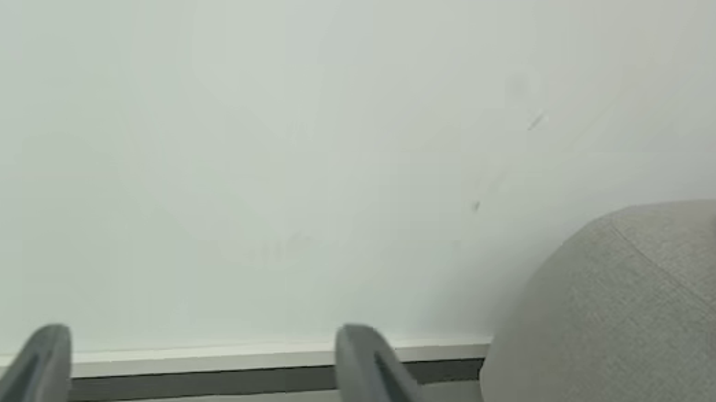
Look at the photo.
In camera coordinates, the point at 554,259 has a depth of 65.9 centimeters.
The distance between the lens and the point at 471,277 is 80.6 centimeters.
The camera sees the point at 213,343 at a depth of 70.7 centimeters.
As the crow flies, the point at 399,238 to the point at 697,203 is 26.2 centimeters.
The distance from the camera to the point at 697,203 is 66.1 centimeters.
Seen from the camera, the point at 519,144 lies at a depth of 74.1 centimeters.
